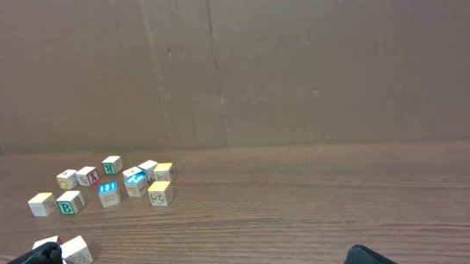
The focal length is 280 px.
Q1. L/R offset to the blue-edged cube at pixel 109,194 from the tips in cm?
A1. Best guess: 17.7 centimetres left.

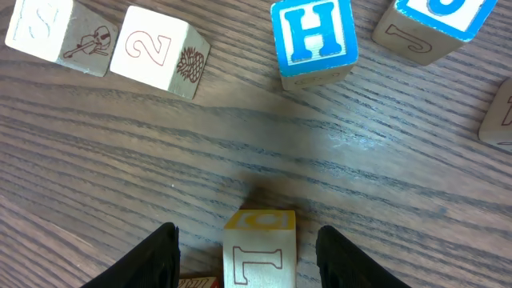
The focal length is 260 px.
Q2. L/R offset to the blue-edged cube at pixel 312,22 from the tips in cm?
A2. Best guess: 2.3 centimetres right.

